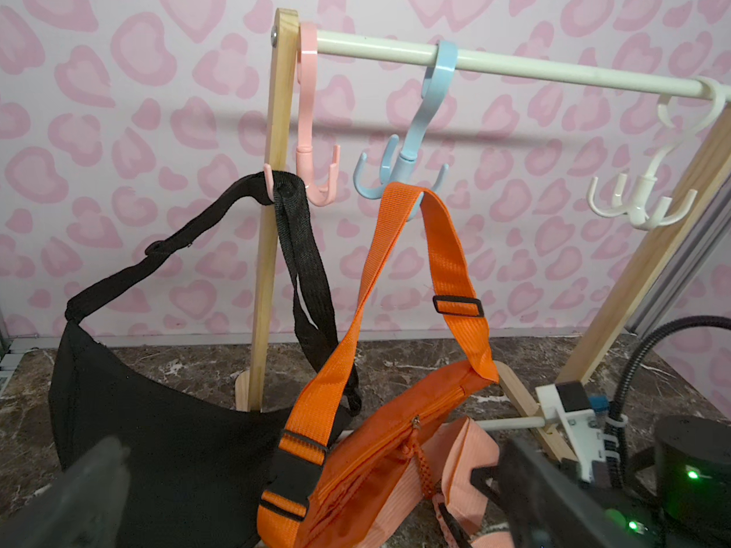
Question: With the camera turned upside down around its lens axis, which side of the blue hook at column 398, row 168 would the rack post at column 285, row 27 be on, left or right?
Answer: right

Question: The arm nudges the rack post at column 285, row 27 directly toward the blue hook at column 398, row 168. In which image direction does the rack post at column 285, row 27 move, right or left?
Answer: right

